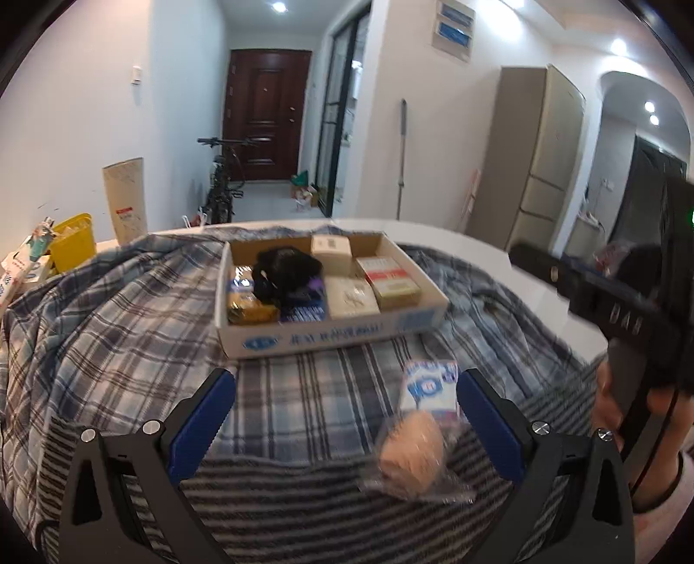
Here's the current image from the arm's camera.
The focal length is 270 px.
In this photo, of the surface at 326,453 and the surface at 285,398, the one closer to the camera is the surface at 326,453.
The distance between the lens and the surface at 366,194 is 61.6 inches.
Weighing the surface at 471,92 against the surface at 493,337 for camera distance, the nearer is the surface at 493,337.
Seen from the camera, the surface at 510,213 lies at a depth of 58.4 inches.
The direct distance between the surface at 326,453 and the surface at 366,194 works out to 62.1 inches.
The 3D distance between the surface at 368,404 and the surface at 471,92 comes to 78.3 inches.
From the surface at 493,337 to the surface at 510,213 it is 63.3 inches.
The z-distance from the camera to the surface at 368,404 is 8.4 inches.
